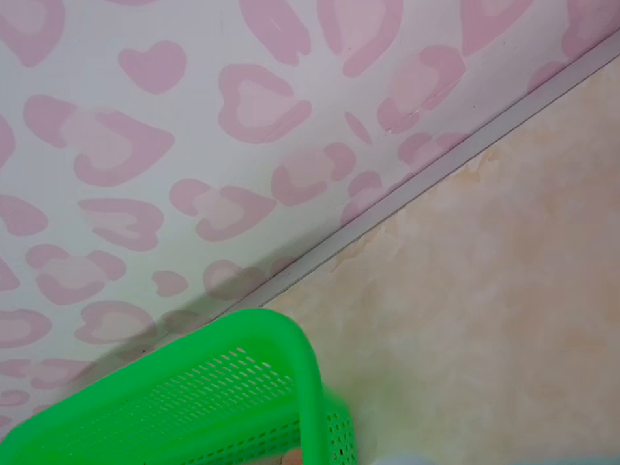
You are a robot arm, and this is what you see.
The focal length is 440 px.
whether point [74, 28] is farther from the viewer than point [42, 261]
No
Let me know the depth of point [88, 130]. Don't use digits.
Thirty-two centimetres
So how far is point [618, 255] from point [142, 148]? Don't use digits.
Thirty-three centimetres
How far is point [88, 130] to point [164, 451]? Don't use digits.
Twenty-six centimetres
Please tell me the depth of point [142, 148] as seen from the camera. Don't use digits.
Thirty-four centimetres
